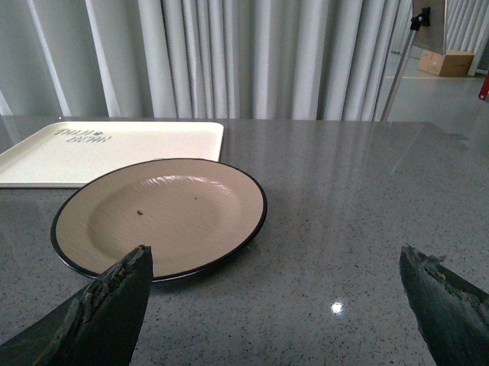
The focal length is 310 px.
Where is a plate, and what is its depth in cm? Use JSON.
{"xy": [194, 210], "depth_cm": 37.0}
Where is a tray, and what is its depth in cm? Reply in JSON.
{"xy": [66, 154], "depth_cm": 55.2}
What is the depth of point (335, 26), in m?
0.656
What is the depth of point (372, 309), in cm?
27.2
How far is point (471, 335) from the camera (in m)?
0.072
